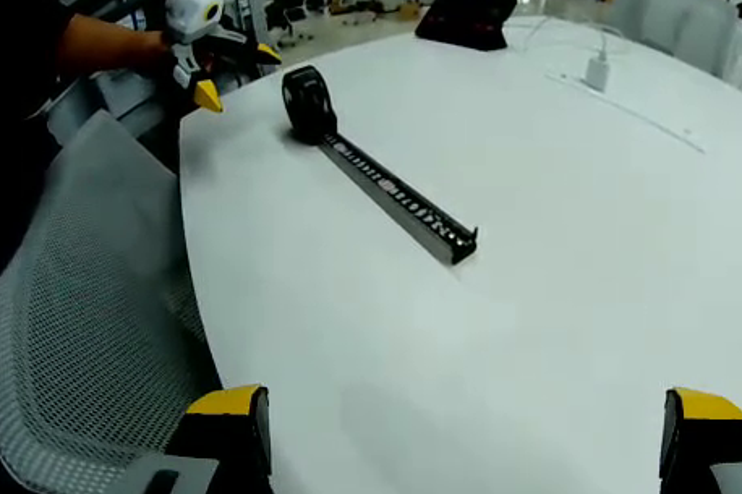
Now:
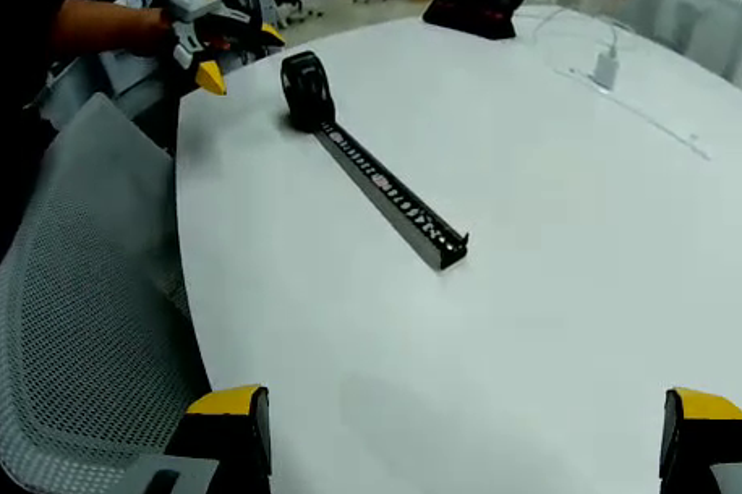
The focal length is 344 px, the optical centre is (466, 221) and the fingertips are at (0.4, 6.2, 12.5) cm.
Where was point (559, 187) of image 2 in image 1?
[560, 184]
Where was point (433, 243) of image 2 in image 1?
[443, 240]
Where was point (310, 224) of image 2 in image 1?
[318, 229]
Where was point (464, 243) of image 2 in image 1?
[473, 238]
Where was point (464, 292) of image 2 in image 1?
[475, 286]
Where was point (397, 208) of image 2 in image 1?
[406, 209]
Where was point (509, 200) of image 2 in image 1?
[513, 198]
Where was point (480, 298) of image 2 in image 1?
[489, 294]
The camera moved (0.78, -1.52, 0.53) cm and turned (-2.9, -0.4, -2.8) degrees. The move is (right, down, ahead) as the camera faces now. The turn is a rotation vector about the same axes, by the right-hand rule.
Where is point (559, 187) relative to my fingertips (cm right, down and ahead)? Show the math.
In image 1: (560, 184)
Lens distortion: small
Without the rotation = (560, 184) rotated by (2.9, 0.4, 2.8) degrees = (565, 171)
Parallax in y = 171 - 187 = -16 px
Pixels from centre = 171 - 221 = -50 px
Depth = (focal length * move down - pixels from centre * move ahead) / parallax = (344 * (-1.52) - (-50) * 0.53) / (-16) = (-522.88 - (-26.5)) / (-16) = -496.38 / (-16) = 31.0 cm
Right of the camera ≈ 8.6 cm
Down from the camera ≈ -3.2 cm
Offset = (right, down, depth) - fingertips = (8.6, -3.2, 31.0) - (0.4, 6.2, 12.5) = (8.2, -9.4, 18.5) cm
Between the fingers? no
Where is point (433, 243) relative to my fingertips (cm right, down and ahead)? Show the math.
In image 1: (443, 240)
Lens distortion: small
Without the rotation = (443, 240) rotated by (2.9, 0.4, 2.8) degrees = (445, 221)
Parallax in y = 221 - 243 = -22 px
Pixels from centre = 221 - 221 = 0 px
Depth = (focal length * move down - pixels from centre * move ahead) / parallax = (344 * (-1.52) - 0 * 0.53) / (-22) = (-522.88 - 0) / (-22) = -522.88 / (-22) = 23.8 cm
Right of the camera = (x - centre x) * depth / focal length = (433 - 466) * 23.8 / 344 = -2.3 cm
Down from the camera = (y - centre y) * depth / focal length = (243 - 221) * 23.8 / 344 = 1.5 cm
Offset = (right, down, depth) - fingertips = (-2.3, 1.5, 23.8) - (0.4, 6.2, 12.5) = (-2.7, -4.7, 11.3) cm
Between the fingers? no
